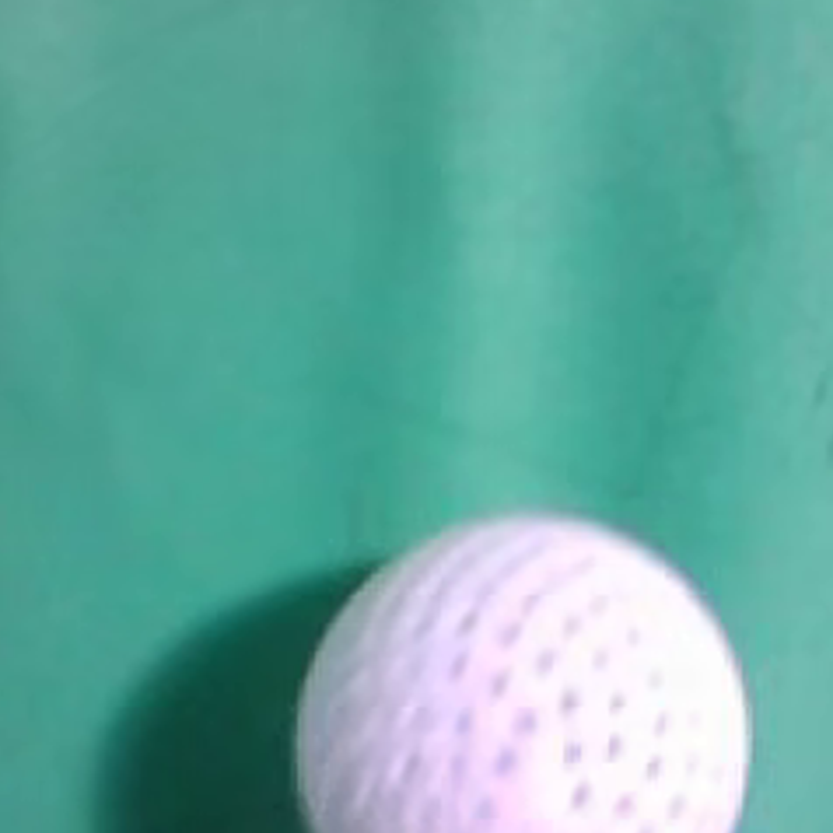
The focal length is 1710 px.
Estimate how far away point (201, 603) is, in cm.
17.8
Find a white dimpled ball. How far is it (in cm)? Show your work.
Pixel: (523, 736)
Edges: (295, 747), (747, 747)
Apparent size = 747 - 295 = 452 px
Actual size: about 3.9 cm
Depth = focal length * actual size / apparent size = 1710 * 3.9 / 452 = 14.8 cm
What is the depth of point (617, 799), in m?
0.139
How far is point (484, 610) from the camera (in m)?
0.142
